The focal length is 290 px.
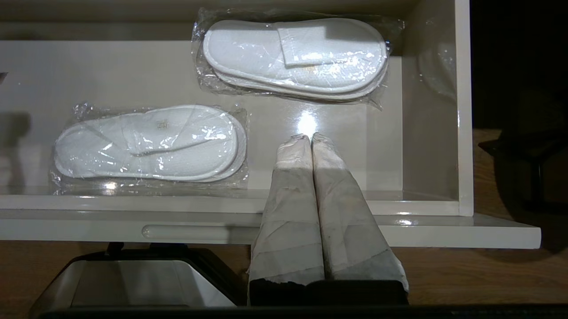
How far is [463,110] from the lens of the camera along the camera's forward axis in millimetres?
285

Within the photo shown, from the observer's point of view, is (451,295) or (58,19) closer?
(58,19)

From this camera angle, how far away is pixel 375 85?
42.5 cm

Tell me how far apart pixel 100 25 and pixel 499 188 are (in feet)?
3.375

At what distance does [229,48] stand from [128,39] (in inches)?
6.76

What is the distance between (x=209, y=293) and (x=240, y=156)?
31.5 centimetres

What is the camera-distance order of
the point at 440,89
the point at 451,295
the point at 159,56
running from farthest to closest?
the point at 451,295, the point at 159,56, the point at 440,89

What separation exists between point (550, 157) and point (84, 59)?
1158 mm

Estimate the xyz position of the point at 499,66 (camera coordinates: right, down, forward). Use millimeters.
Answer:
(639, -283, 830)

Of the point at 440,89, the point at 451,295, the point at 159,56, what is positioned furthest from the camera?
the point at 451,295

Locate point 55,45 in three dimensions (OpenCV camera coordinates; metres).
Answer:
(-0.358, -0.182, 0.440)

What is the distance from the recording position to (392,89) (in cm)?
42.7

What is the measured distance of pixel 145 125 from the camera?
0.432 meters

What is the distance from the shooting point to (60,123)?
0.437 metres

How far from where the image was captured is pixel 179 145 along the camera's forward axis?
1.398 ft

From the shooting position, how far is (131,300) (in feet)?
1.850

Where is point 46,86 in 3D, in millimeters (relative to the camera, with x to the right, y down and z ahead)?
(-371, -117, 438)

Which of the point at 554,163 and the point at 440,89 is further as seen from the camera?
the point at 554,163

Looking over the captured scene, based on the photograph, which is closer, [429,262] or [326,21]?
[326,21]

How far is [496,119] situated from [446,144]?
691 mm

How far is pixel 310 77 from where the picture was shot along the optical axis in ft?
1.331

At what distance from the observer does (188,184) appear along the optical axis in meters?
0.429

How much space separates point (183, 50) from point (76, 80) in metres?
0.175
